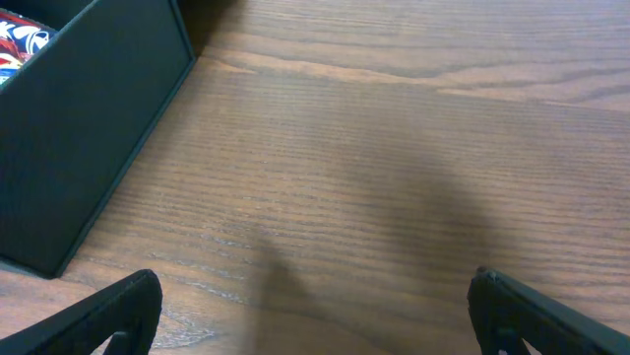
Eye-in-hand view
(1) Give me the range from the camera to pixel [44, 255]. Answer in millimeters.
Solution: It's roughly 153 mm from the lens.
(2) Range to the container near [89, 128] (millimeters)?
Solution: Its depth is about 165 mm.
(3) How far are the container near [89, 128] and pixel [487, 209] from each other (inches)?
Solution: Around 8.7 in.
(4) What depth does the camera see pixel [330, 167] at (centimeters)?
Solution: 19.8 cm.
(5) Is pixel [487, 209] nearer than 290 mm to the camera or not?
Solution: yes
